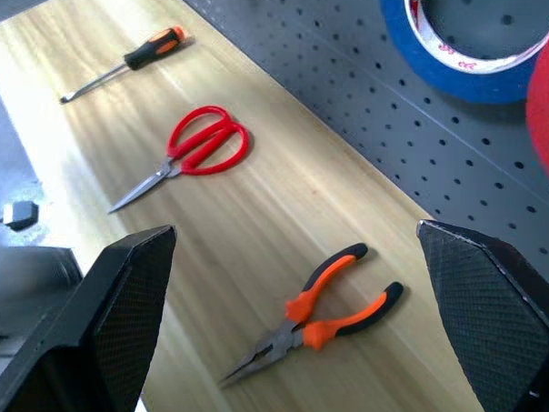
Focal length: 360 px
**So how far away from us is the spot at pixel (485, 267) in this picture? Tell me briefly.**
Roughly 7.4 cm from the viewpoint.

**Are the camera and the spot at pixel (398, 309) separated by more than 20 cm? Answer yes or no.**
yes

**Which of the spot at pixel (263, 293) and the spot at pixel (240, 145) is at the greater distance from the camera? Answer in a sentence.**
The spot at pixel (240, 145) is more distant.

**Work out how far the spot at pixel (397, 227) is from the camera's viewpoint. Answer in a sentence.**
It's about 32.6 cm away.

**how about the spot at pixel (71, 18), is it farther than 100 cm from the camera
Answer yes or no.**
no

